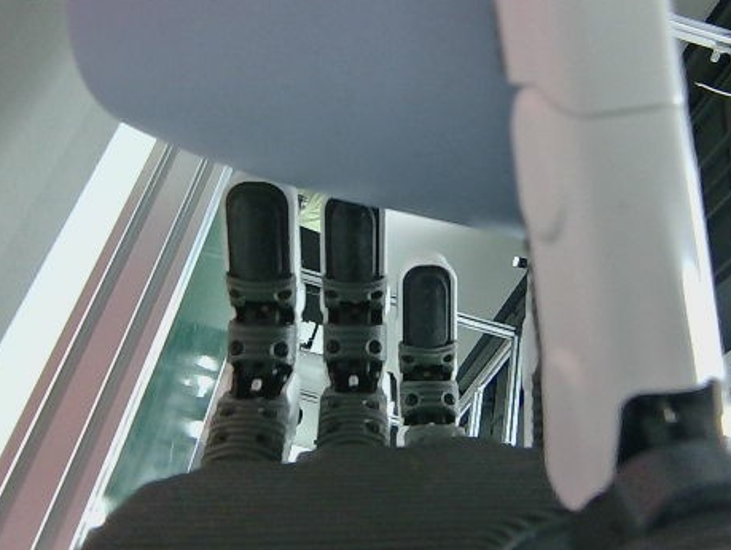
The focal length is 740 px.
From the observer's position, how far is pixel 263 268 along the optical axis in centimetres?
18.5

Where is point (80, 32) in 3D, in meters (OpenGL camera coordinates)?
(-0.050, 0.043, -0.129)

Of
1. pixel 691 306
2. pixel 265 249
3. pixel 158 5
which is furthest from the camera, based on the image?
pixel 265 249

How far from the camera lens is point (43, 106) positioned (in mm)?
629

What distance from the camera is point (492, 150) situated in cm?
10.6

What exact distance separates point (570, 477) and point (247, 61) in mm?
80

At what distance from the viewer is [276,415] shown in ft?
0.604

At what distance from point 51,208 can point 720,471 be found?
714mm

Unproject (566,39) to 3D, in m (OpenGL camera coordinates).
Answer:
(0.020, 0.023, -0.073)

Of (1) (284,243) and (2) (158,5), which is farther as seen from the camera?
(1) (284,243)

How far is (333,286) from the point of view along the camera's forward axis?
19.6cm

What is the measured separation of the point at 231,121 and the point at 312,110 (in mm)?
17

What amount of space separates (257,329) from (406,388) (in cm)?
5.1

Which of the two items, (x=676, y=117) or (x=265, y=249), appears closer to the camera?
(x=676, y=117)

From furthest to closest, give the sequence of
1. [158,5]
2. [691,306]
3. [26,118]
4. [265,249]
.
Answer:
[26,118] → [265,249] → [158,5] → [691,306]

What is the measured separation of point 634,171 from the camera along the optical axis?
0.232ft

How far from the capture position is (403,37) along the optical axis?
0.101m

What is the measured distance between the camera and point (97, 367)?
0.325m

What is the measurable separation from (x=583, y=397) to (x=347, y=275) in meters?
0.122

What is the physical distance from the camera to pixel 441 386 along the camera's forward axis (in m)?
0.210

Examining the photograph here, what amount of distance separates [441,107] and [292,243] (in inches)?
3.55

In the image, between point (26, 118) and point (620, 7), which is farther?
point (26, 118)

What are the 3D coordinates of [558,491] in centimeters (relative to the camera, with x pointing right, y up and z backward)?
(2.1, -2.3, -8.0)
